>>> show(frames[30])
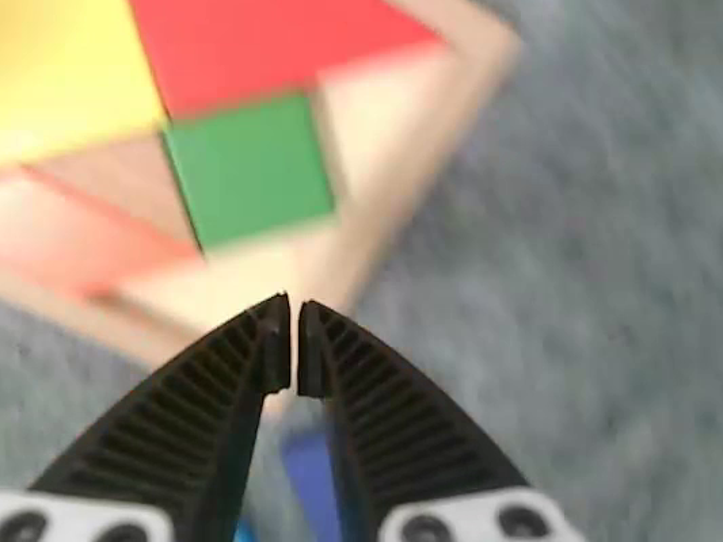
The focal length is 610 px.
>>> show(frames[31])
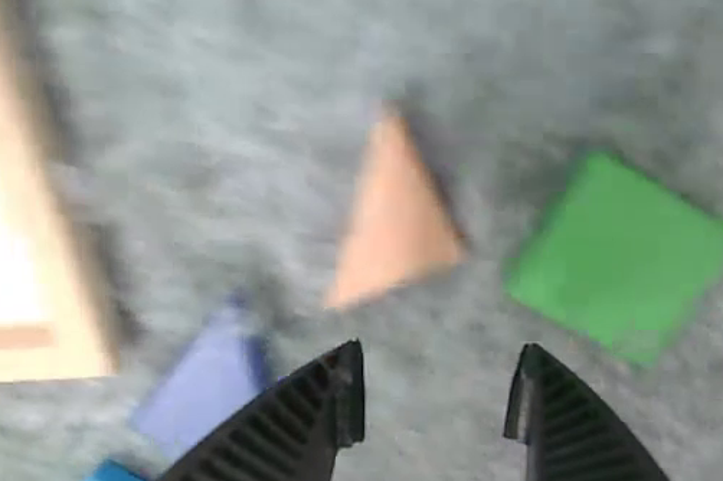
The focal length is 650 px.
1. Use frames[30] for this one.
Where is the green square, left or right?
left
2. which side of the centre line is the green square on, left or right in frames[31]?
right
